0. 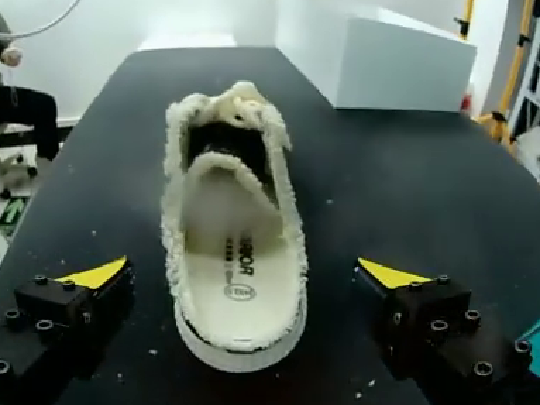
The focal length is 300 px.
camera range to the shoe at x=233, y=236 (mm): 193
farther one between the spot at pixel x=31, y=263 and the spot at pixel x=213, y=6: spot at pixel x=213, y=6
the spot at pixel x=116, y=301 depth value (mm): 94
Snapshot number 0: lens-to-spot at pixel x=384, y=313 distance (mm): 81
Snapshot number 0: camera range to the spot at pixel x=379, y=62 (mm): 389
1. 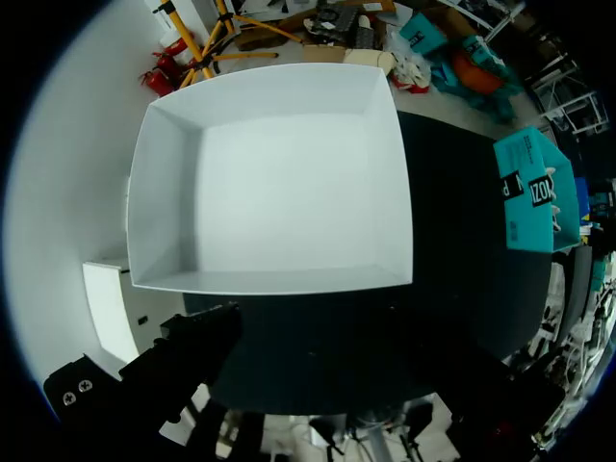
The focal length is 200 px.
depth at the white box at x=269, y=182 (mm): 341
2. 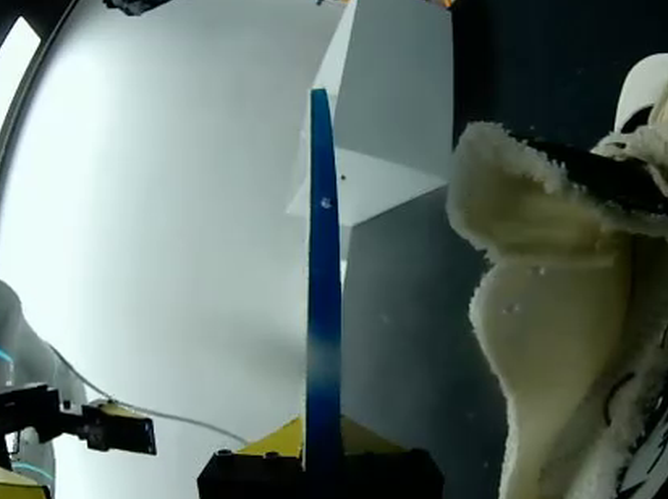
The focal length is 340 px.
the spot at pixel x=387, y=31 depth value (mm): 367
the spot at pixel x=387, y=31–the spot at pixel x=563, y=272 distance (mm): 379
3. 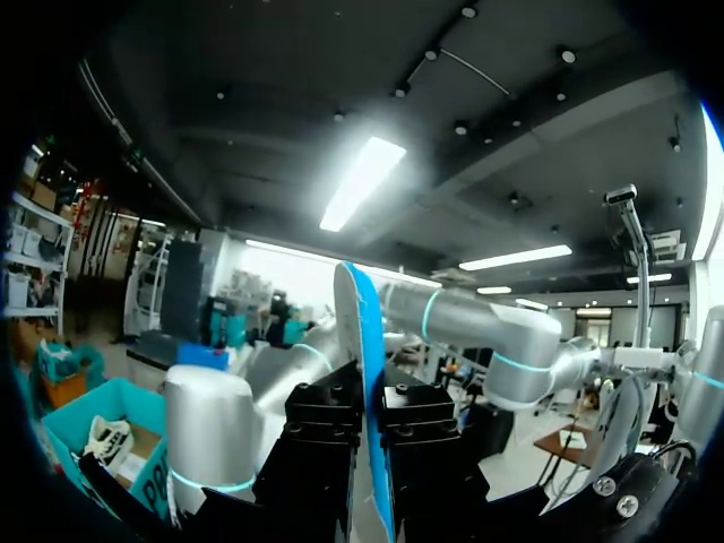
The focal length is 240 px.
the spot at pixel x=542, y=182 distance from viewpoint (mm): 2167
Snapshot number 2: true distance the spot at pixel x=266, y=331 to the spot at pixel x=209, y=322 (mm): 271
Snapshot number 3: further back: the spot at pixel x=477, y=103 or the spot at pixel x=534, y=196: spot at pixel x=534, y=196
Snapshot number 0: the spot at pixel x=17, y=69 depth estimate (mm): 1182
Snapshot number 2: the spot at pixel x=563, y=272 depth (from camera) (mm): 121
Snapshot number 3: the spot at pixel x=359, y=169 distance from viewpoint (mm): 1867
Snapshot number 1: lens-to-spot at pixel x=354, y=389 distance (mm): 350
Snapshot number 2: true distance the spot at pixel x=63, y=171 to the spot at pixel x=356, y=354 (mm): 1752
